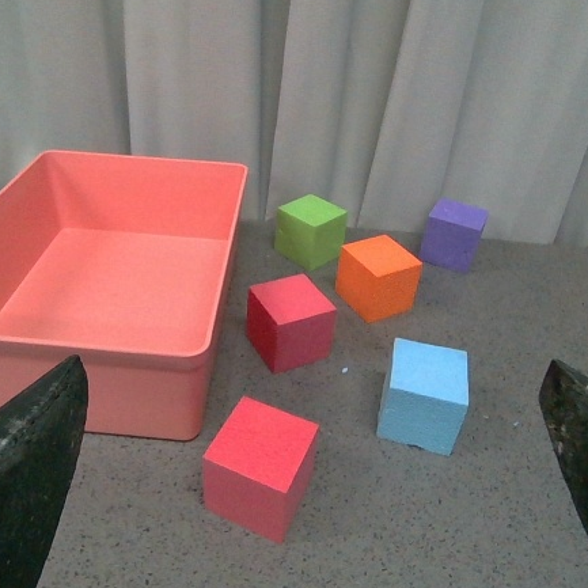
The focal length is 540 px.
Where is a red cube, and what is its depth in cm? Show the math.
Position in the image: (258, 461)
Endpoints: (233, 522), (281, 411)
Size in pixels = sqrt((281 - 233)**2 + (522 - 411)**2) = 121 px
Physical size ~ 8.0 cm
Distance from the camera = focal length * physical size / size in pixels = 540 * 8.0 / 121 = 35.7 cm
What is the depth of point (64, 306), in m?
0.555
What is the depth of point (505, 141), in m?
0.657
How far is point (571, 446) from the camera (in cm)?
9.1
